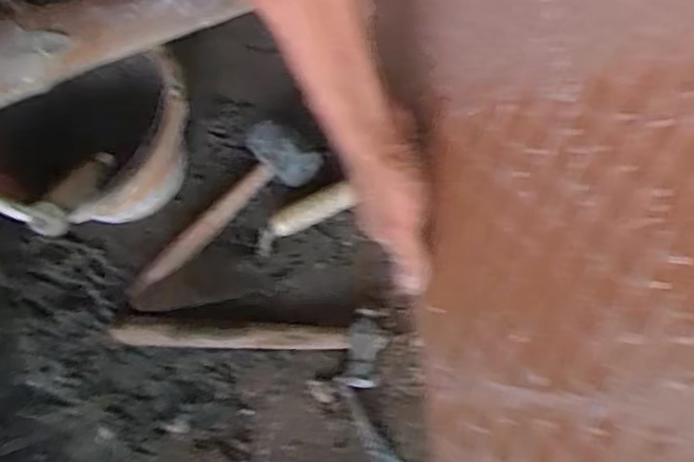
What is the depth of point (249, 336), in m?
0.793
